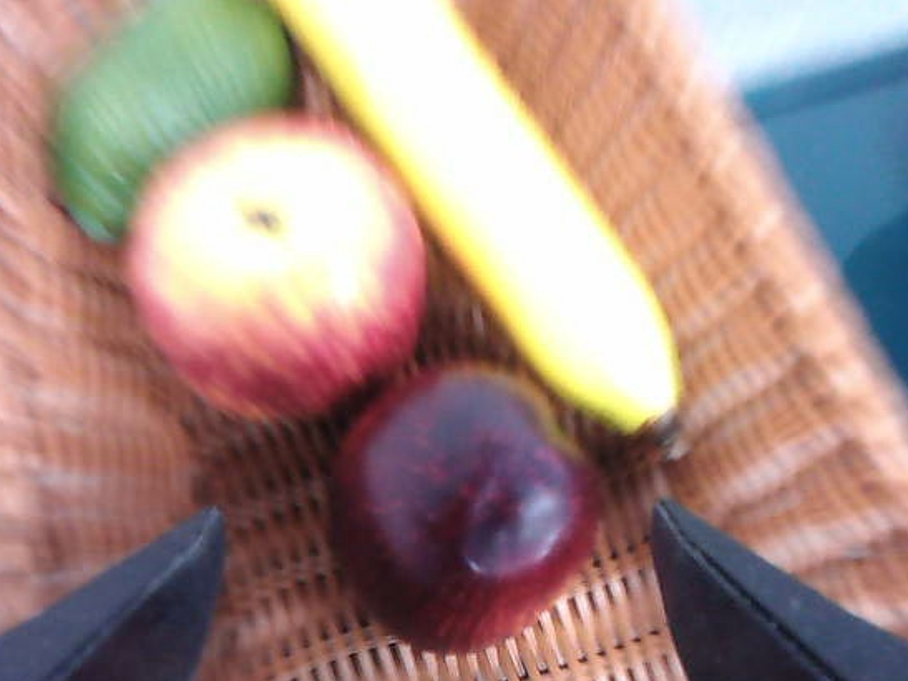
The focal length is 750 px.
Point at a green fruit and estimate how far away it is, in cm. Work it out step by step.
Pixel: (171, 87)
Opposite edges: (56, 175), (268, 7)
Apparent size = √((268 - 56)² + (175 - 7)²) = 270 px
Real size ≈ 7.4 cm
Distance = focal length × real size / apparent size = 750 × 7.4 / 270 = 20.6 cm
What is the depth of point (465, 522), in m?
0.149
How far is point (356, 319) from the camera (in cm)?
16.8
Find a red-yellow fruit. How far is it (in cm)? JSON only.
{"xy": [276, 261], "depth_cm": 16.2}
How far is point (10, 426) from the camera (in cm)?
16.8
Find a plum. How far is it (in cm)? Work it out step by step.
Pixel: (462, 519)
Opposite edges: (380, 398), (535, 616)
Apparent size = √((535 - 380)² + (616 - 398)²) = 267 px
Real size ≈ 5.7 cm
Distance = focal length × real size / apparent size = 750 × 5.7 / 267 = 16.0 cm
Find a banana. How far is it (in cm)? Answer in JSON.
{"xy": [462, 161], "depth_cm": 19.7}
